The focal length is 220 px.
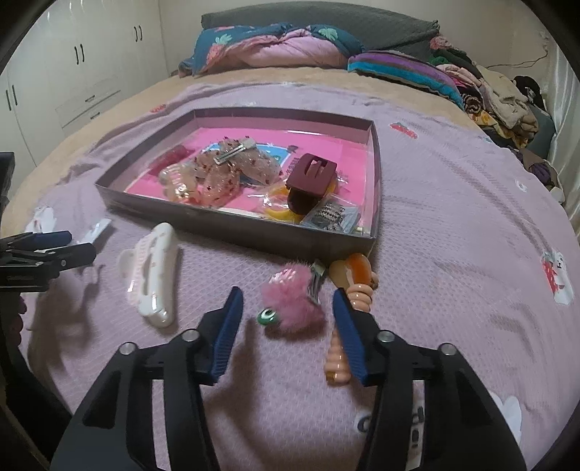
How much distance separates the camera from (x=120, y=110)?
2.270 feet

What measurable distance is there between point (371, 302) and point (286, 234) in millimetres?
70

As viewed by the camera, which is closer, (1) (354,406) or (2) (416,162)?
(1) (354,406)

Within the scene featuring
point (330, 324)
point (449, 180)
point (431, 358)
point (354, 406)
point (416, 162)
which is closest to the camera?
point (431, 358)

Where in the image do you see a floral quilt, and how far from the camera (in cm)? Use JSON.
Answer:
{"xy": [268, 47], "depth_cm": 88.0}

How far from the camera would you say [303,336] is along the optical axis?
0.13m

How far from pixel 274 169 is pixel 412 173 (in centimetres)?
16.9

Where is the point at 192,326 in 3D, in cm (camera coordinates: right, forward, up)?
(-6.3, 12.9, -5.9)

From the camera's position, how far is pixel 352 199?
20.3 cm

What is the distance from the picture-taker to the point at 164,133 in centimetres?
28.1

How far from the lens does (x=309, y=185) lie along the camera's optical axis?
16.8 centimetres

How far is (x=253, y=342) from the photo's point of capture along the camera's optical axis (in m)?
0.12

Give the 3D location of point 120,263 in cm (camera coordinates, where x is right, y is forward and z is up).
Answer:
(-12.0, 12.6, -1.9)

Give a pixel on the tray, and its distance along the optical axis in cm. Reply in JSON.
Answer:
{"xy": [253, 232], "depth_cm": 15.1}

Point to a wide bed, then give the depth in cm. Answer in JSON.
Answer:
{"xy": [452, 202], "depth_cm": 20.1}

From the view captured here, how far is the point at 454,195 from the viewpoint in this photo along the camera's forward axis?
209mm

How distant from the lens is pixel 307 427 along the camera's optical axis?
0.09 m

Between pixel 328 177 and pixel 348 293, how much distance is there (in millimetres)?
97

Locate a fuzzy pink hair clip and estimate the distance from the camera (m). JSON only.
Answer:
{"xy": [295, 302], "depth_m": 0.115}

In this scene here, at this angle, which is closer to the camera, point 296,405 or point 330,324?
point 296,405

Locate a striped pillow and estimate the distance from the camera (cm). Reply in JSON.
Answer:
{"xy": [402, 73], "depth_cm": 73.7}

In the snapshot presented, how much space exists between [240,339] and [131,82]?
2798 millimetres

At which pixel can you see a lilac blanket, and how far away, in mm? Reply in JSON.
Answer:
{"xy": [435, 225], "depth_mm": 180}
